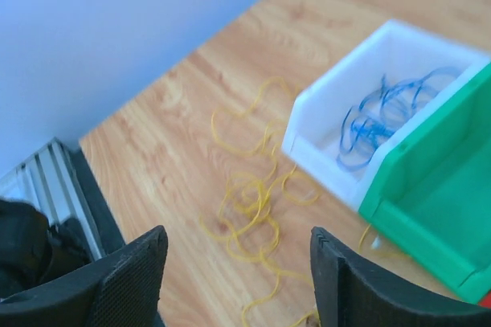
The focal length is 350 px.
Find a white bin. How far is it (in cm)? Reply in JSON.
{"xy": [402, 52], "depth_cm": 38.0}
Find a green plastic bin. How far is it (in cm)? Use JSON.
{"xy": [484, 177], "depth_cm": 33.8}
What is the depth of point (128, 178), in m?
0.515
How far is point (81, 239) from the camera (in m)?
0.479
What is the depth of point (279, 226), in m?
0.389
